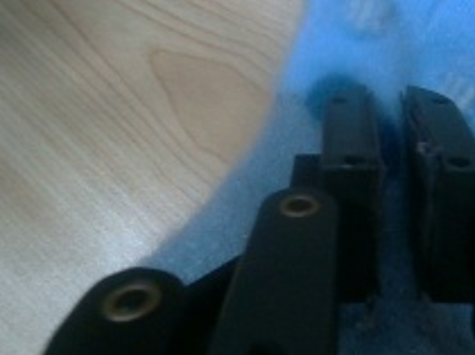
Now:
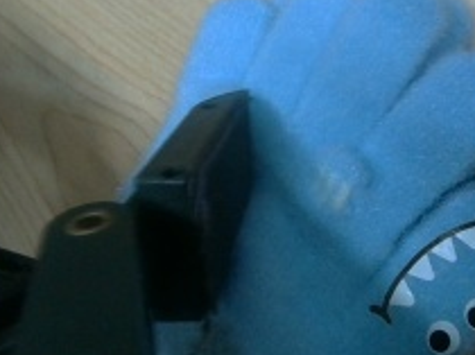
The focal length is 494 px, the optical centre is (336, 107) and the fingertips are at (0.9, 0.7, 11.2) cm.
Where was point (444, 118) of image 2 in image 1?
out of view
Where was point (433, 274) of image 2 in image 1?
out of view
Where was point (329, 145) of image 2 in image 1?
[458, 54]
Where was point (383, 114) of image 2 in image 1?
out of view
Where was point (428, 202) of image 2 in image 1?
out of view
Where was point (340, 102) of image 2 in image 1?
[469, 18]
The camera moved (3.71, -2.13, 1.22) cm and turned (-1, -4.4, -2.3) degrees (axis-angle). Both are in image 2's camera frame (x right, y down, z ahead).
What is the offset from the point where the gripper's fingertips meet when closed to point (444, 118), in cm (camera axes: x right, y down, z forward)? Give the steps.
Same point in image 1: out of view, so can't triangulate
Depth by eye ≈ 10.2 cm
Right of the camera = (x − centre x) × depth / focal length = (444 − 336) × 10.2 / 494 = 2.2 cm
Down from the camera = (y − centre y) × depth / focal length = (118 − 107) × 10.2 / 494 = 0.2 cm
From the fingertips = (right, down, depth) − fingertips = (2.2, 0.2, 10.2) − (0.9, 0.7, 11.2) = (1.3, -0.5, -1.0) cm
Between the fingers? yes
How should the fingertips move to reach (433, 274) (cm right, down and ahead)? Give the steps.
Same point in image 1: out of view, so can't triangulate
Depth by eye ≈ 9.3 cm
Right of the camera = (x − centre x) × depth / focal length = (433 − 336) × 9.3 / 494 = 1.8 cm
Down from the camera = (y − centre y) × depth / focal length = (274 − 107) × 9.3 / 494 = 3.1 cm
From the fingertips = (right, down, depth) − fingertips = (1.8, 3.1, 9.3) − (0.9, 0.7, 11.2) = (0.9, 2.4, -1.9) cm
Between the fingers? maybe
